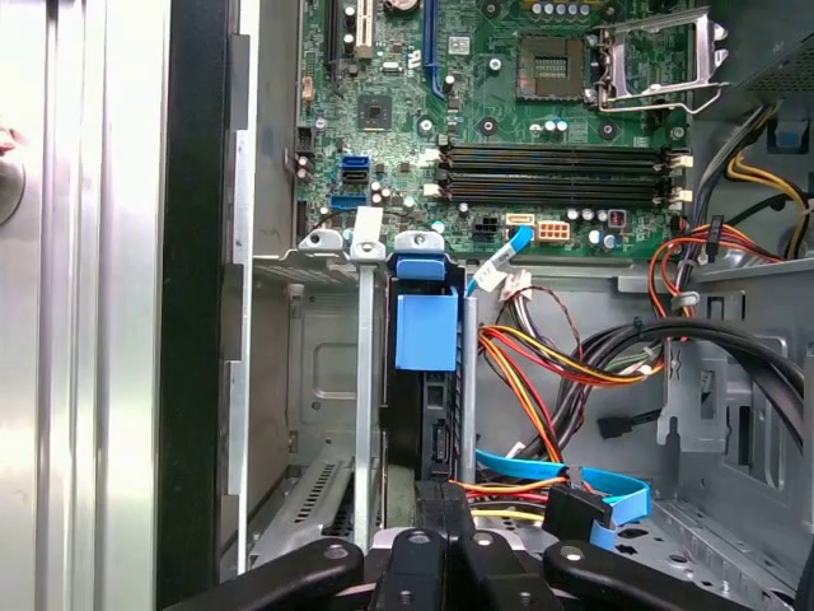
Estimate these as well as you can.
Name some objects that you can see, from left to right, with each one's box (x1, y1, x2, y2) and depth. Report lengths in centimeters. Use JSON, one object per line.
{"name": "green motherboard", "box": [296, 0, 692, 260], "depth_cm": 31.8}
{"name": "black RAM slot", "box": [323, 0, 341, 80], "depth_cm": 31.2}
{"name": "black RAM slot", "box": [438, 172, 669, 190], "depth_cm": 31.0}
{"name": "black RAM slot", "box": [449, 186, 659, 205], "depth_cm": 31.0}
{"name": "black RAM slot", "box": [450, 192, 654, 209], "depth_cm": 30.9}
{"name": "blue plastic strap", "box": [477, 449, 651, 549], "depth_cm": 14.5}
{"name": "black cable bundle", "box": [518, 318, 804, 458], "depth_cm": 21.8}
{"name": "black cable connector", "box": [543, 484, 613, 541], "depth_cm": 13.3}
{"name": "blue plastic strap", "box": [590, 521, 616, 551], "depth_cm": 12.6}
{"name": "metal CPU socket bracket", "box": [597, 8, 729, 115], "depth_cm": 31.1}
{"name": "black cable connector", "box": [597, 410, 661, 440], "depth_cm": 32.8}
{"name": "black cable bundle", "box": [677, 106, 776, 289], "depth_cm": 29.8}
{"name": "black cable connector", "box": [706, 215, 725, 262], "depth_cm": 27.7}

